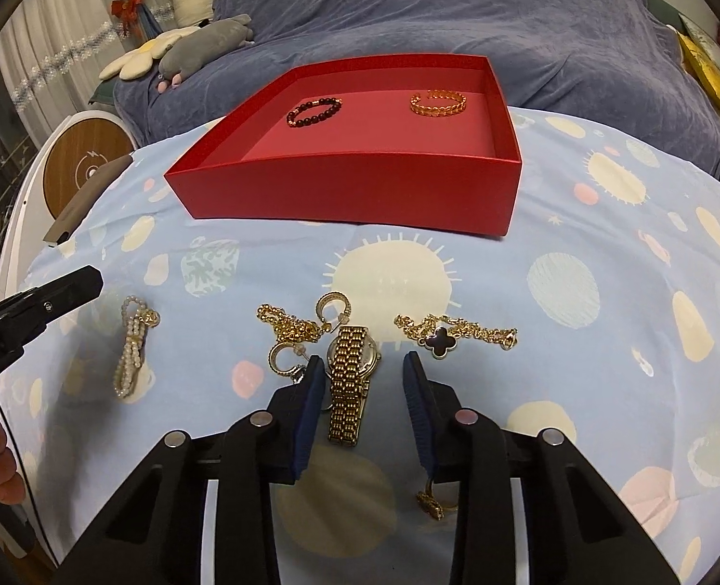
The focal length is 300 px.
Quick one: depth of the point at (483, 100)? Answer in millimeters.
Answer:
Around 245 millimeters
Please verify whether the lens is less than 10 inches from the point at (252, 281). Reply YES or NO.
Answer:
YES
